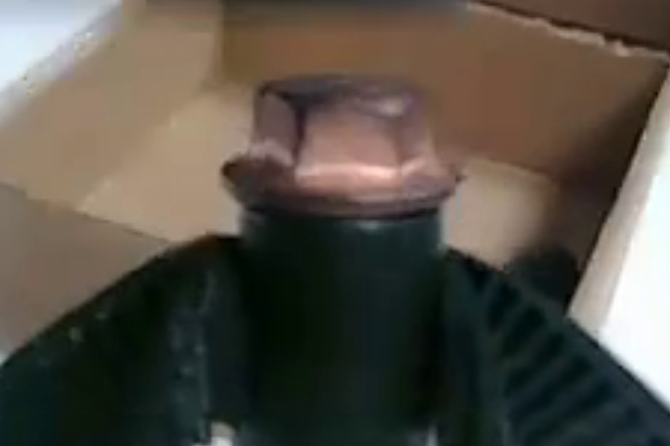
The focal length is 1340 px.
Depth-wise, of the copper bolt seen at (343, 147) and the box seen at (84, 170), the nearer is the copper bolt.
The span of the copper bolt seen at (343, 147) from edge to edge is 1.8 centimetres.
